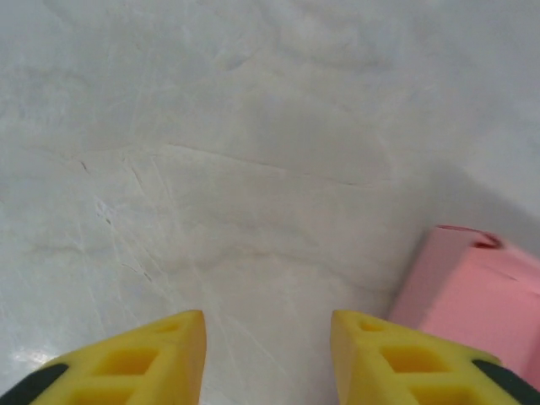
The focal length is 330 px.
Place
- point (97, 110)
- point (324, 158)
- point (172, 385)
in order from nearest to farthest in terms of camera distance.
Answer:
point (172, 385) → point (97, 110) → point (324, 158)

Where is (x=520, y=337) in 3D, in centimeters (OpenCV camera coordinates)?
(15.7, 8.2, 20.2)

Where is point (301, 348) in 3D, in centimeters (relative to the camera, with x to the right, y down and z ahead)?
(1.9, 7.7, 17.6)

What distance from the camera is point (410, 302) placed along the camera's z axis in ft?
0.615

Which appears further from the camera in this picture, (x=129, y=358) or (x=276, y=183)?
(x=276, y=183)

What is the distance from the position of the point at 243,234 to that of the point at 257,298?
3.4 cm

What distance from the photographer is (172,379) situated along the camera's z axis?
0.207ft

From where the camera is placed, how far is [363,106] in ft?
0.594

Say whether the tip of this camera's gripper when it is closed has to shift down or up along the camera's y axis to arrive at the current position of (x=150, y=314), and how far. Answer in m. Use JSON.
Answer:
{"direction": "down", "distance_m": 0.019}

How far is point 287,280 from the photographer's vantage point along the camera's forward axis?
0.571 ft

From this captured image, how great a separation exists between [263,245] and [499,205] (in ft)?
0.481

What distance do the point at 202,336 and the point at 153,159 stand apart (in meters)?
0.099

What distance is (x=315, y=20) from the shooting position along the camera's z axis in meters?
0.175

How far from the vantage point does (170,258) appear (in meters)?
0.163

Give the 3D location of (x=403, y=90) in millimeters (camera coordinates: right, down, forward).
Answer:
(78, -64, 185)

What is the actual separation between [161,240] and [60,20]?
0.371 ft

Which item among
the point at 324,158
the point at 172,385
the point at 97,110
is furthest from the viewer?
the point at 324,158

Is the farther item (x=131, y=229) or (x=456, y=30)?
(x=456, y=30)

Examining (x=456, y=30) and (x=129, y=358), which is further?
(x=456, y=30)

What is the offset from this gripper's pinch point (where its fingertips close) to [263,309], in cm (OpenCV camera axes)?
(-0.2, 2.0, 7.9)

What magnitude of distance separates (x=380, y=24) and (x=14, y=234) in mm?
214

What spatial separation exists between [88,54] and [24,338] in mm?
136

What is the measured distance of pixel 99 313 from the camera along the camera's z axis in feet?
0.515

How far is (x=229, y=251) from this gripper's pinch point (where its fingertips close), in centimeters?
7.9

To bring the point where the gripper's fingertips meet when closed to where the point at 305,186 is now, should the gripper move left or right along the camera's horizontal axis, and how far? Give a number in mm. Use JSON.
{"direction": "right", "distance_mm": 21}

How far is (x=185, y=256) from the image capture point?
0.164 m

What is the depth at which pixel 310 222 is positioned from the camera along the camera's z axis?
0.176 meters
